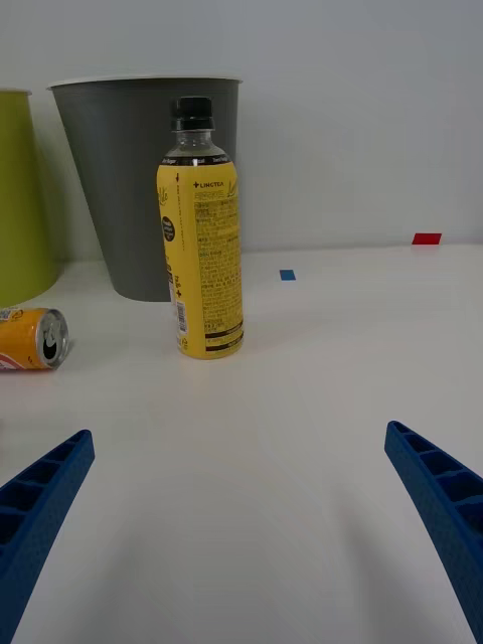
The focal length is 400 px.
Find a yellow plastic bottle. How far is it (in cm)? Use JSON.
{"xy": [201, 236], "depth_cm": 30.1}
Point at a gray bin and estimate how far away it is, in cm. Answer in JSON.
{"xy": [131, 170], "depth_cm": 38.8}
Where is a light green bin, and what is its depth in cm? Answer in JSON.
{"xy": [21, 197], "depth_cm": 45.4}
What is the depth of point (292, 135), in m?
0.55
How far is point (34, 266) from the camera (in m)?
0.49
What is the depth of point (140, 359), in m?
0.36
